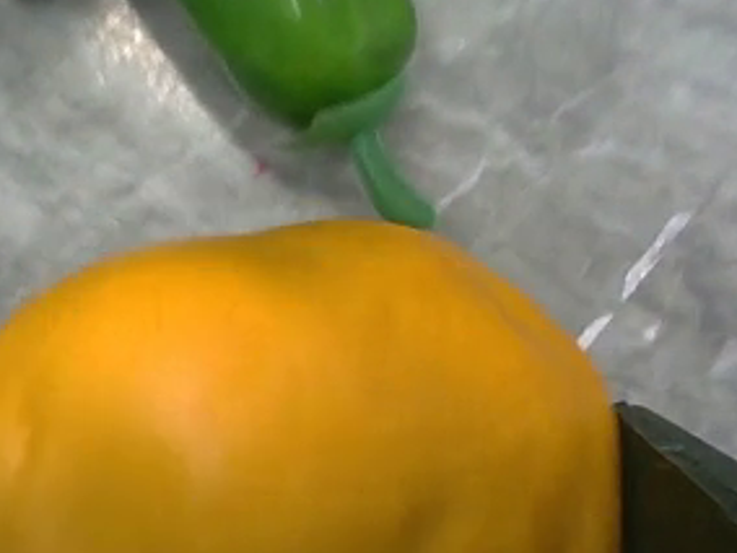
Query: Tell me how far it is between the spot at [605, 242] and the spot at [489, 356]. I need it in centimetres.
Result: 6.4 centimetres
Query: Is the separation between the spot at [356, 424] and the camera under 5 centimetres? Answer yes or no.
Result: no
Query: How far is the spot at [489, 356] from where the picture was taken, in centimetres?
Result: 11.7 centimetres
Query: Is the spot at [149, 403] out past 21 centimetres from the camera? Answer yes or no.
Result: no
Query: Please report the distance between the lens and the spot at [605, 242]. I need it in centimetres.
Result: 17.3 centimetres
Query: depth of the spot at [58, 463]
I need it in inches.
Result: 3.9 inches
